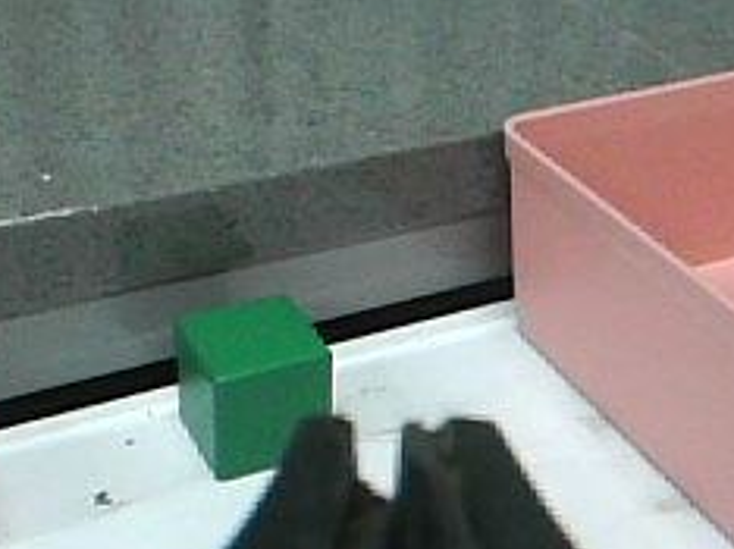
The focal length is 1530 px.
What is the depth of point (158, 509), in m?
0.59
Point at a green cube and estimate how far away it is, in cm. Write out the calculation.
Pixel: (255, 356)
Edge pixels: (181, 400), (331, 370)
Apparent size = sqrt((331 - 181)^2 + (400 - 370)^2) = 153 px
True size ≈ 6.3 cm
Distance from the camera = focal length * true size / apparent size = 1530 * 6.3 / 153 = 63.0 cm
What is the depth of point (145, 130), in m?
0.66
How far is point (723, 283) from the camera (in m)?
0.74
